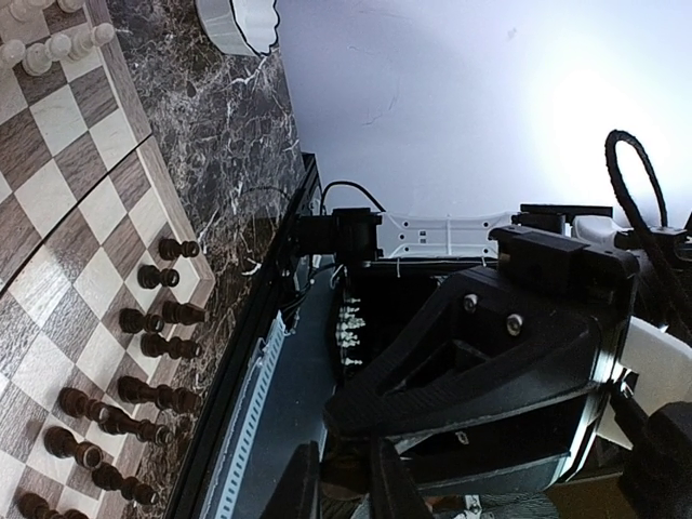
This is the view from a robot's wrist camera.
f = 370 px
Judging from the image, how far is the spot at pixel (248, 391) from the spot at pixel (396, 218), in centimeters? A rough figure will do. I get 30 centimeters.
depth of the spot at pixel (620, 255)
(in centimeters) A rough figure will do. It's 10 centimeters away.
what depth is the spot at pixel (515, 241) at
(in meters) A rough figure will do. Close to 0.13 meters.
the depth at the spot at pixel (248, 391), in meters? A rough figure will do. Depth: 0.41 meters.
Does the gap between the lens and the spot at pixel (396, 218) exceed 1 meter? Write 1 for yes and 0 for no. 0
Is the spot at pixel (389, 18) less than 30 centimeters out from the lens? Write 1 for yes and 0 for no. 0
